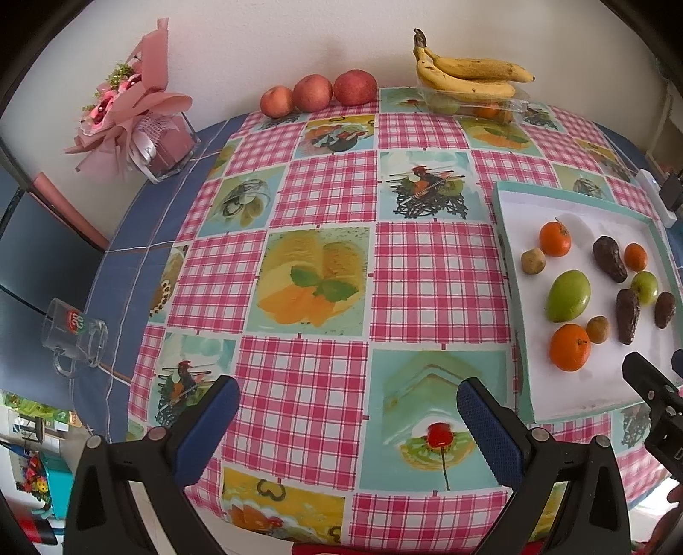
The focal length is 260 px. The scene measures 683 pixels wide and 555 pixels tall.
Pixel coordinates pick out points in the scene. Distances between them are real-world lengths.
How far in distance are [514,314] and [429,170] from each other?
0.632 feet

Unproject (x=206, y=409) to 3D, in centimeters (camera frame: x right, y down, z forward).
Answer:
(-4.8, 3.7, 7.5)

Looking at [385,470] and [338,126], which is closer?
[385,470]

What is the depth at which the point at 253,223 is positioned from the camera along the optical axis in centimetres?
29.6

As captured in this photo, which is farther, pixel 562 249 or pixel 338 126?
pixel 338 126

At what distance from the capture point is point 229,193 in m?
0.336

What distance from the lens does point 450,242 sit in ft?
0.769

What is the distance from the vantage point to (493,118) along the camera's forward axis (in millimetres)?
297

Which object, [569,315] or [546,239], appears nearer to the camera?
[569,315]

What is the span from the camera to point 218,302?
26.1 cm

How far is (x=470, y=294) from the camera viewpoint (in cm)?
21.1

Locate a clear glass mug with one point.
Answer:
(74,337)

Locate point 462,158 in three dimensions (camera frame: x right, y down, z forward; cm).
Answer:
(14.6, -17.9, 27.2)

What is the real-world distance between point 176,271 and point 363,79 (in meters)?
0.427

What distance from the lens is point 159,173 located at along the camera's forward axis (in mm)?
416

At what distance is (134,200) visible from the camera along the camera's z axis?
444 millimetres

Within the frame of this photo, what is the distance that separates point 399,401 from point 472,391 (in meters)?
0.110

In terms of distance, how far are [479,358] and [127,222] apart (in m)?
0.668
